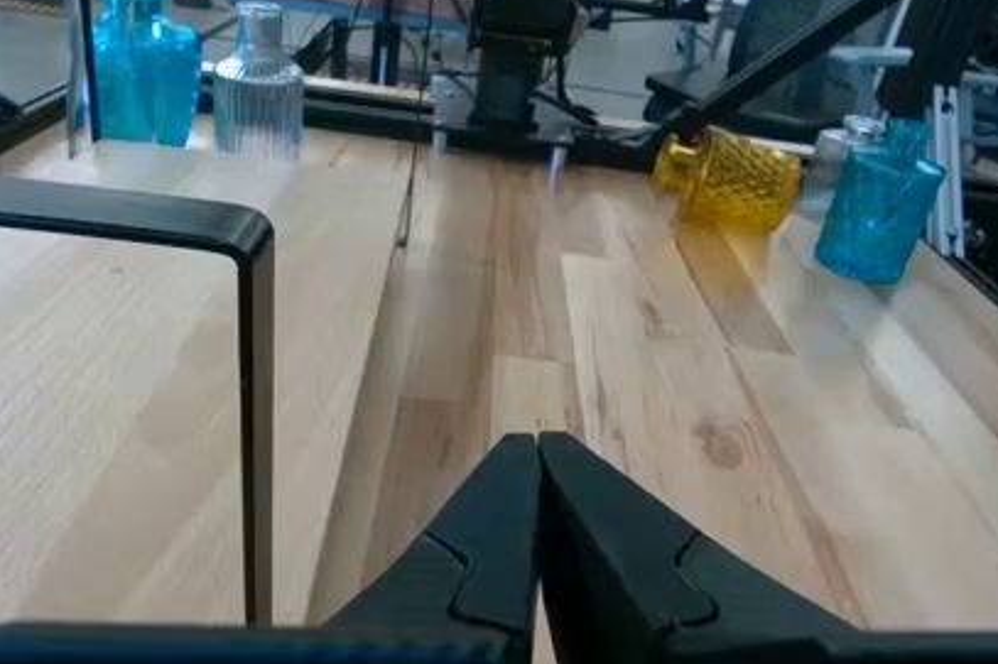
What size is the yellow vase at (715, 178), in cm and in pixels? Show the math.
Real span ≈ 10.7 cm
Edges: (660, 157), (791, 207)
Span in pixels = √((791 − 660)² + (207 − 157)²) = 140 px
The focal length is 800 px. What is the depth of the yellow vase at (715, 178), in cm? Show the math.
Depth = focal length × real span ÷ span in pixels = 800 × 10.7 ÷ 140 = 61.1 cm
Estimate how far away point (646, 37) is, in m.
3.548
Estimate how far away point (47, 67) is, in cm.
374.4
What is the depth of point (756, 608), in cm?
6.1
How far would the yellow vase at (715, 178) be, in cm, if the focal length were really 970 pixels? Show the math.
Depth = focal length × real span ÷ span in pixels = 970 × 10.7 ÷ 140 = 74.1 cm
